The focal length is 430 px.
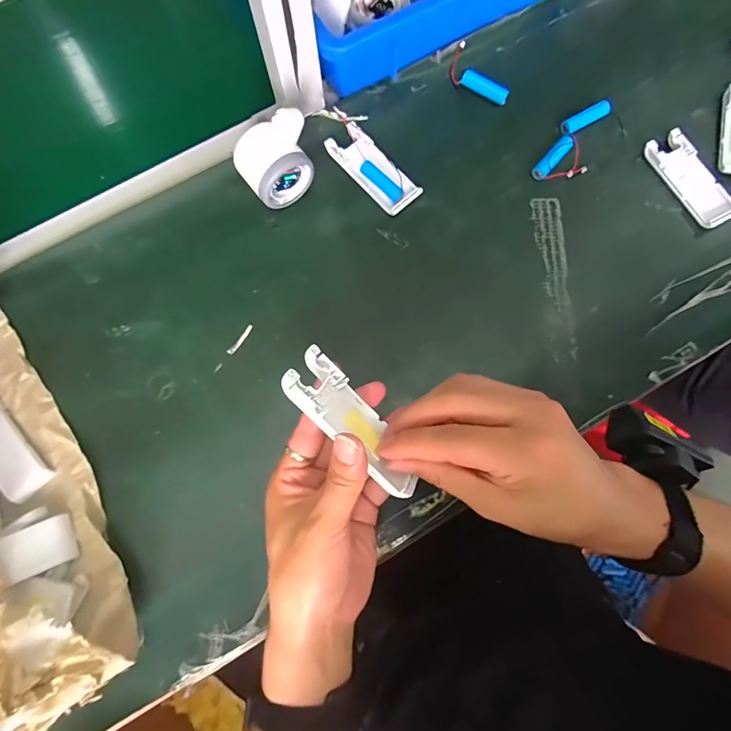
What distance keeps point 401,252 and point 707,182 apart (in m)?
0.308

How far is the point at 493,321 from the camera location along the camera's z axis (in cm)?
39.9

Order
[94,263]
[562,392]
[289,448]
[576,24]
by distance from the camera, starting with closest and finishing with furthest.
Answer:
[289,448] → [562,392] → [94,263] → [576,24]

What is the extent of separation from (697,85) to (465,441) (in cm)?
51.0

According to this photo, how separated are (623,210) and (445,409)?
333mm

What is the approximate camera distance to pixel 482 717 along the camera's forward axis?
34.5 centimetres

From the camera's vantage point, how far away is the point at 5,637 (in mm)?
297

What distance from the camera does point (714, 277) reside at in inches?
15.75

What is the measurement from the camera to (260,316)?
1.327ft

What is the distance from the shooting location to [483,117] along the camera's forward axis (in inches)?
18.14

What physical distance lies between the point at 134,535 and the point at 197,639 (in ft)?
0.330

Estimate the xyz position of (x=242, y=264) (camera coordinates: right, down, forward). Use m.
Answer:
(-0.119, -0.098, 0.417)

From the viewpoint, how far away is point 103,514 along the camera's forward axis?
14.46 inches

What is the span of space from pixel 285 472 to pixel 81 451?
0.229 meters

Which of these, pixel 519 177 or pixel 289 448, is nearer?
pixel 289 448

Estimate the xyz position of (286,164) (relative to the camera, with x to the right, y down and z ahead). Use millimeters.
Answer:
(-73, -185, 393)

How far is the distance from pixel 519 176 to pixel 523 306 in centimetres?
14.5

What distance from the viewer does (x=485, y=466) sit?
0.225 m

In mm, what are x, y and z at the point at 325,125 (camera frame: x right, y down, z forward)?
(-41, -244, 436)

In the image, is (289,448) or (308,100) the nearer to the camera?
(289,448)

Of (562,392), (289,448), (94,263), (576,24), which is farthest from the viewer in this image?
(576,24)

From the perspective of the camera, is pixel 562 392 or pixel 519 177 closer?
pixel 562 392

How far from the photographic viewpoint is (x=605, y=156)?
434mm
